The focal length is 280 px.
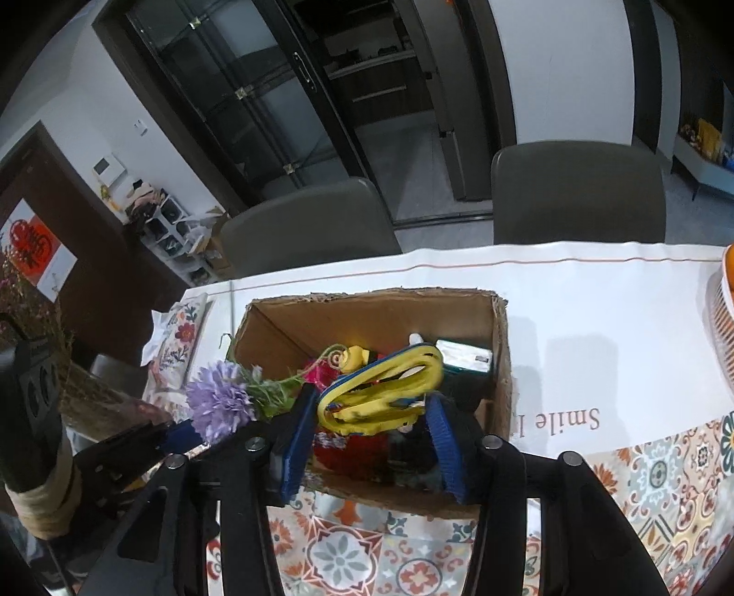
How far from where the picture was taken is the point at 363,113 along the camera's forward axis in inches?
98.34

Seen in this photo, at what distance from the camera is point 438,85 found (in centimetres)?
92.5

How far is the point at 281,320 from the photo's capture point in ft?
0.929

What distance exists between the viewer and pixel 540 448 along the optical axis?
0.234 m

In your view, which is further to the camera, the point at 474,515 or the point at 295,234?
the point at 295,234

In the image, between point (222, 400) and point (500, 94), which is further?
point (500, 94)

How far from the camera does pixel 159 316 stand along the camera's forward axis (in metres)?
0.499

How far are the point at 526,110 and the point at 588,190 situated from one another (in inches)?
30.28

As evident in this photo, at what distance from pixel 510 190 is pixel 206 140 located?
1560 mm

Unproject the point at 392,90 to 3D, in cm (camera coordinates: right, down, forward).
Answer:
(21.5, -229.0, 219.1)

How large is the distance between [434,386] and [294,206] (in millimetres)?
456

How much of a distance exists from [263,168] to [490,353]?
61.22 inches

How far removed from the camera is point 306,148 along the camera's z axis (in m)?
1.224

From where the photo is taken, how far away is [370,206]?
418 millimetres

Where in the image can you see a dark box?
(464, 358)

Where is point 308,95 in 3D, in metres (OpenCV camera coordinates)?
(-0.269, -0.945, 0.918)

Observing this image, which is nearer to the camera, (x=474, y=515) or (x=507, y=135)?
(x=474, y=515)

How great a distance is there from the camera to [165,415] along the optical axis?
0.422 m
